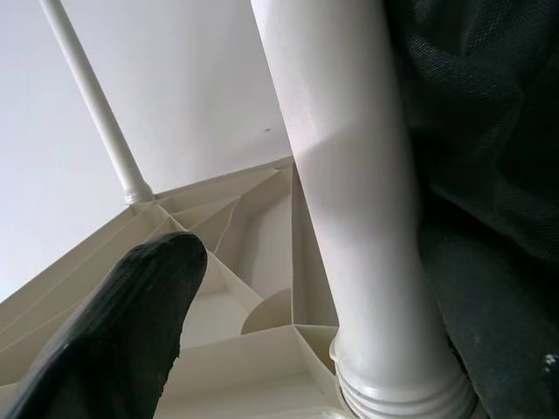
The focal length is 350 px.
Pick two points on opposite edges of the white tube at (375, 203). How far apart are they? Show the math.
Physical size ~ 2.9 cm
Endpoints: (312, 219), (416, 194)
Apparent size = sqrt((416 - 312)**2 + (219 - 194)**2) = 107 px
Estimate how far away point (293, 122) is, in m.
0.09
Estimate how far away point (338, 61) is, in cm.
8.3
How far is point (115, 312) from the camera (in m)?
0.06
